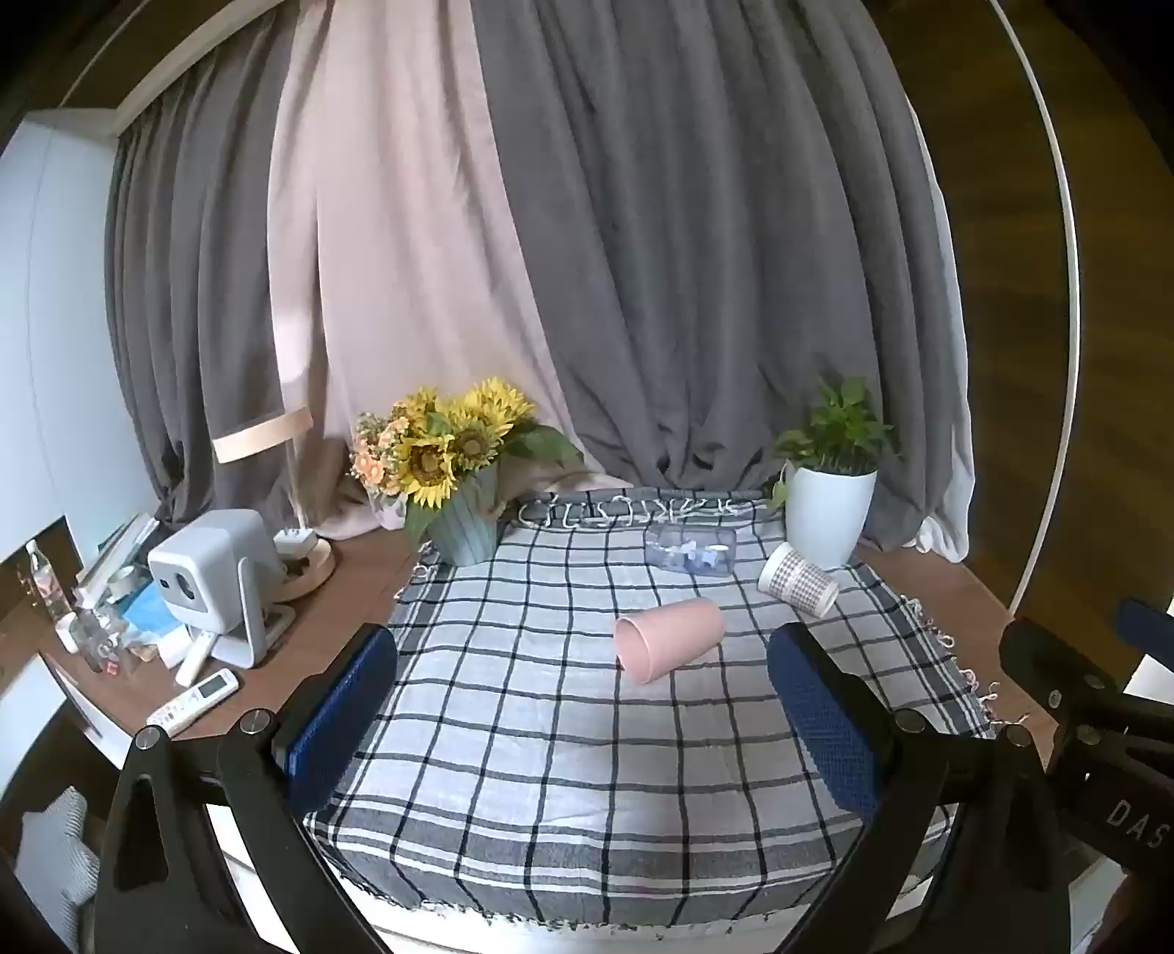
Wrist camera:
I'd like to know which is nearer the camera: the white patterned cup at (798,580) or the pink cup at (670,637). pink cup
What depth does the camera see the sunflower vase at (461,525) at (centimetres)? 64
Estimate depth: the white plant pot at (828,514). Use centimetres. 55
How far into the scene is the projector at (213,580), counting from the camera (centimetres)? 40
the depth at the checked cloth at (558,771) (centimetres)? 34
